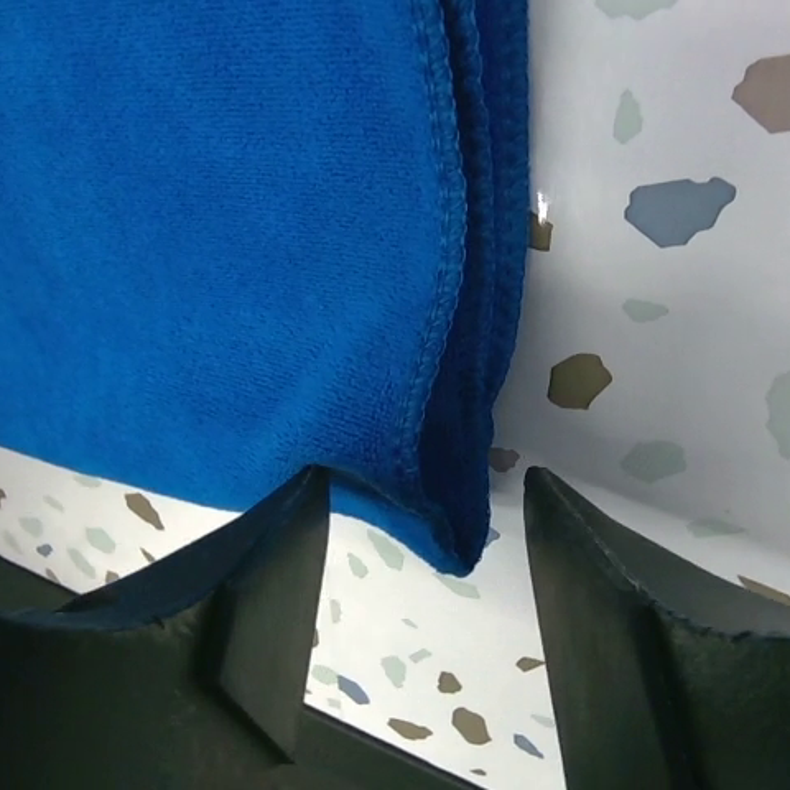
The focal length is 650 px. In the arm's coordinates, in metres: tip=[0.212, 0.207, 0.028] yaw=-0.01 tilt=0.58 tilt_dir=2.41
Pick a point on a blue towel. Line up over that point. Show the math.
Blue towel: pixel (208, 239)
Spot straight below the gripper: (425, 482)
Error right in the picture ~ -0.058 m
Error up in the picture ~ 0.048 m
Picture right, in the arm's axes = (cos(yaw), sin(yaw)) = (cos(-0.01), sin(-0.01)) = (1.000, -0.010)
Picture up, in the arm's axes = (-sin(yaw), cos(yaw)) = (0.010, 1.000)
Move = error right * picture right + error up * picture up = -0.058 * (1.000, -0.010) + 0.048 * (0.010, 1.000) = (-0.058, 0.049) m
Goal = tip + move = (0.212, 0.207) + (-0.058, 0.049) = (0.154, 0.256) m
Distance to move = sqrt((-0.058)**2 + 0.049**2) = 0.076 m
Lined up to begin with (within 0.02 m)? 0.076 >= 0.02, so no
